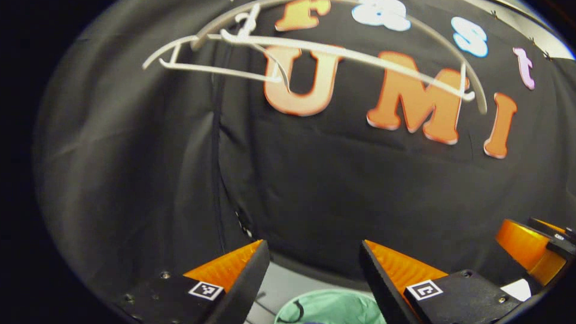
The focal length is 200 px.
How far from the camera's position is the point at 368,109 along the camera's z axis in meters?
0.50

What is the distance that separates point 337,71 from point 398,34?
265 millimetres

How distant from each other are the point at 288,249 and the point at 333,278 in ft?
0.74

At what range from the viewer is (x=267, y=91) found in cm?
63.1

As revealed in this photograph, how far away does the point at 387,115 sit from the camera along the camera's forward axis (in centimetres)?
47.8

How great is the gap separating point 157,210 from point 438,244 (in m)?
0.99

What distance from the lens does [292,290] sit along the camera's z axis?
55.6 cm

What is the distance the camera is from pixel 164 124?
0.55 m

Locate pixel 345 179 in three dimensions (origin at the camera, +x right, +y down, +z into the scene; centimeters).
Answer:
(17.2, 6.1, 55.5)

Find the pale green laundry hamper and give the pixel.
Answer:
[353,314]

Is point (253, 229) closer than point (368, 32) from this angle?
No

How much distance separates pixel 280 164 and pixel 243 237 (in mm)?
368

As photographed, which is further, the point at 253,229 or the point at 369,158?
the point at 253,229

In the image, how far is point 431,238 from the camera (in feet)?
1.52

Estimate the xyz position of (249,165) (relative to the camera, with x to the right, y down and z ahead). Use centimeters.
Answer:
(-14.6, 1.6, 70.3)

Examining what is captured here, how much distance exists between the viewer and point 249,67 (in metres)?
0.65

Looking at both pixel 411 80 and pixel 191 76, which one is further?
pixel 191 76

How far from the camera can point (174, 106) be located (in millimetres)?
570
